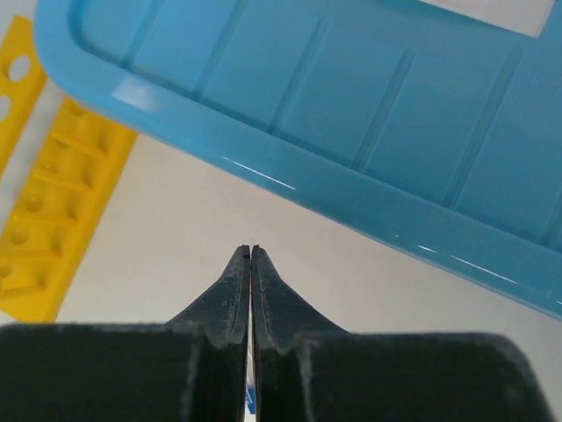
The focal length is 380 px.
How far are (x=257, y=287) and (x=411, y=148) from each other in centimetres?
10.2

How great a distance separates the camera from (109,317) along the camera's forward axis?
0.318 metres

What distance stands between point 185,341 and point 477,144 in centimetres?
16.6

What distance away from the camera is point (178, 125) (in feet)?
0.559

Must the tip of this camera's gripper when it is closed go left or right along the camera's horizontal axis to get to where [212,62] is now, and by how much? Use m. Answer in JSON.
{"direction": "left", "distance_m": 0.020}

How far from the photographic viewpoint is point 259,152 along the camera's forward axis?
166mm

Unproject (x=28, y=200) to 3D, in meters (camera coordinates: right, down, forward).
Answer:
(-0.224, -0.010, 0.318)

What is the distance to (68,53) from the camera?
178mm

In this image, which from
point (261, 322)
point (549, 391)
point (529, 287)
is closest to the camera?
point (261, 322)

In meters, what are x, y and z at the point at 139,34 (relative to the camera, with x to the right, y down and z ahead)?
(-0.070, -0.087, 0.181)

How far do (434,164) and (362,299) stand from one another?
0.167m

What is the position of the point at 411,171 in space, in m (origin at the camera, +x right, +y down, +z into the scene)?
(0.055, -0.017, 0.166)

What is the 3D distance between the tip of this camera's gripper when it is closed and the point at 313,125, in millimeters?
64

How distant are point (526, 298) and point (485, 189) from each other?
0.153 ft

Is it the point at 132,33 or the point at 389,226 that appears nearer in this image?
the point at 389,226

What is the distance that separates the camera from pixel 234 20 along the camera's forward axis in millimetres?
178

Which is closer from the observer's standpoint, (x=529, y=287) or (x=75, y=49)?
(x=529, y=287)

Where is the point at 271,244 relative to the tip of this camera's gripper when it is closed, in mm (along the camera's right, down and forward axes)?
(4, 11, 166)

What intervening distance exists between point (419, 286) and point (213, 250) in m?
0.168

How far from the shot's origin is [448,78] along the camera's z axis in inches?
6.68

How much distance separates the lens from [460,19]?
17.2 centimetres

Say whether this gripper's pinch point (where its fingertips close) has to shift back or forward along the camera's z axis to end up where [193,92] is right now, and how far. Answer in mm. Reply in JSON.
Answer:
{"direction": "forward", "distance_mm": 26}

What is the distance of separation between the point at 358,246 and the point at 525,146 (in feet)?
0.528

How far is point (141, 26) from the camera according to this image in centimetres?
18.2

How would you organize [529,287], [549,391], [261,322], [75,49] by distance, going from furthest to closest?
[549,391] > [75,49] > [529,287] > [261,322]

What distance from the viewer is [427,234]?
158mm
